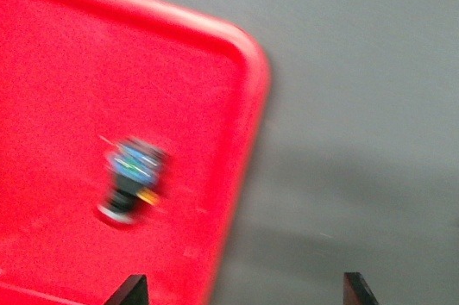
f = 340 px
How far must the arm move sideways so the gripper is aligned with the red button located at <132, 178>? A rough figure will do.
The left/right gap between the gripper fingers and the red button located at <132, 178> measures 11 centimeters left.

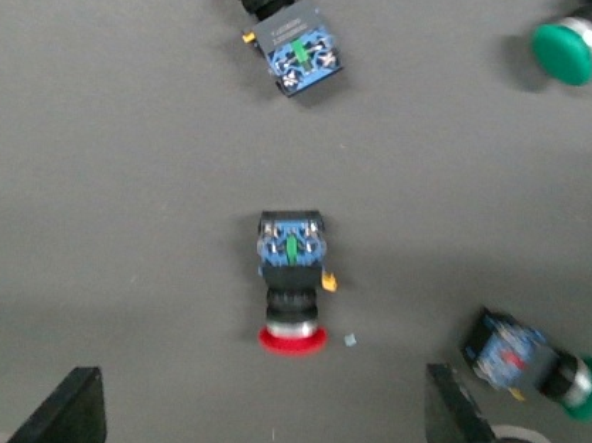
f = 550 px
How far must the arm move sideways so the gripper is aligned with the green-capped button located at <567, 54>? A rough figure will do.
The left/right gap between the gripper fingers and the green-capped button located at <567, 54> measures 15 centimeters right.

